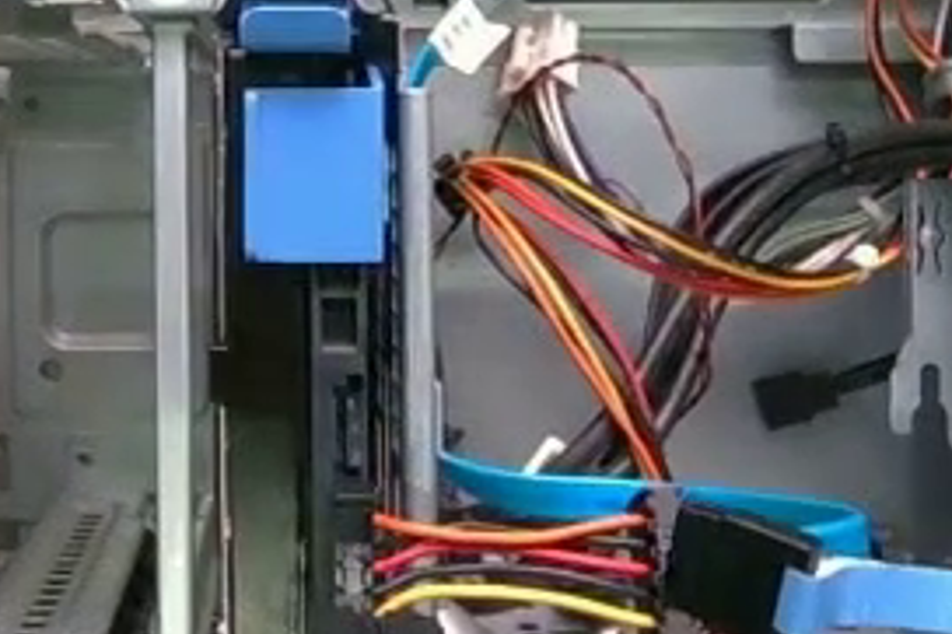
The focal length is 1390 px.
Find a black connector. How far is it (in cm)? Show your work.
Pixel: (729, 558)
Edges: (667, 556), (781, 590)
Apparent size = sqrt((781 - 667)^2 + (590 - 556)^2) = 119 px
Actual size: about 1.4 cm
Depth = focal length * actual size / apparent size = 1390 * 1.4 / 119 = 16.4 cm
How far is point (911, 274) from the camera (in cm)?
30.5
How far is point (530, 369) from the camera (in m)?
0.36
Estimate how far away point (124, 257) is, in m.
0.36
